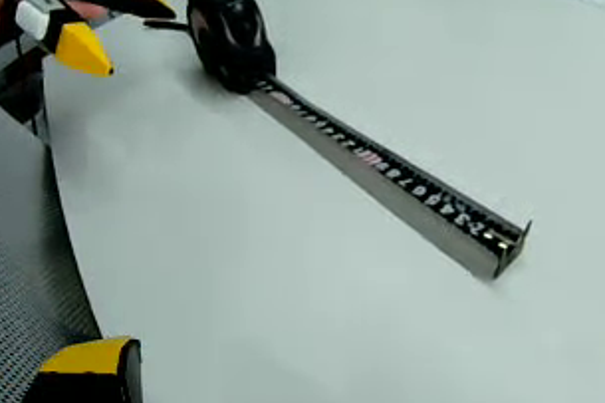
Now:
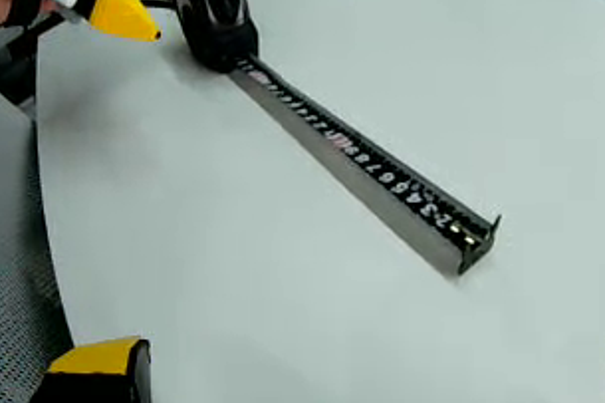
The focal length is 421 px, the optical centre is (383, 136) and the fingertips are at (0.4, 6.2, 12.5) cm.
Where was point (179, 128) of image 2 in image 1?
[198, 146]
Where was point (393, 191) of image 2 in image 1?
[427, 203]
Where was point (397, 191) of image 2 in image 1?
[431, 203]
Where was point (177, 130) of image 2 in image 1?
[196, 147]
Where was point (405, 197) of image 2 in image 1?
[439, 208]
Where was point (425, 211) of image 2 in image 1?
[459, 220]
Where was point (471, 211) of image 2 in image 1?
[502, 218]
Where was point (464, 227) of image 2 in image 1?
[498, 233]
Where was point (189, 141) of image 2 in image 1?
[208, 159]
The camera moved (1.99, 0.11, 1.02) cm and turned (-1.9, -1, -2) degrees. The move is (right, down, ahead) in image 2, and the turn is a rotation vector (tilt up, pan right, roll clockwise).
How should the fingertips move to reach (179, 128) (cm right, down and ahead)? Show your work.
Match in image 1: (198, 146)
Lens distortion: too large to triangulate
Estimated depth ≈ 26.9 cm
Right of the camera ≈ -14.2 cm
Down from the camera ≈ -0.6 cm
Offset = (right, down, depth) − fingertips = (-14.2, -0.6, 26.9) − (0.4, 6.2, 12.5) = (-14.6, -6.8, 14.4) cm
Between the fingers? no
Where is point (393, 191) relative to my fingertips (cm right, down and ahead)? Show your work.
Match in image 1: (427, 203)
Lens distortion: small
Corrected for the turn = (427, 203) rotated by (1.9, 1, 2) degrees = (432, 190)
Disparity in x = 432 − 393 = 39 px
Pixels from centre = 432 − 383 = 49 px
Depth = (focal length × move right − pixels from centre × move ahead) ÷ disparity = (421 × 1.99 − 49 × 1.02) ÷ 39 = (837.79 − 49.98) ÷ 39 = 787.81 ÷ 39 = 20.2 cm
Right of the camera = (x − centre x) × depth ÷ focal length = (393 − 383) × 20.2 ÷ 421 = 0.5 cm
Down from the camera = (y − centre y) × depth ÷ focal length = (191 − 136) × 20.2 ÷ 421 = 2.6 cm
Offset = (right, down, depth) − fingertips = (0.5, 2.6, 20.2) − (0.4, 6.2, 12.5) = (0.1, -3.6, 7.7) cm
Between the fingers? no
